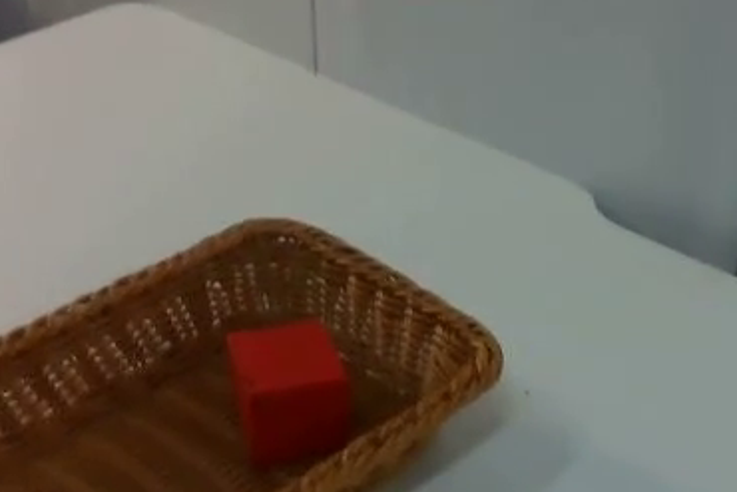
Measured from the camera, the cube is 23 inches away.
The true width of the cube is 2 inches.
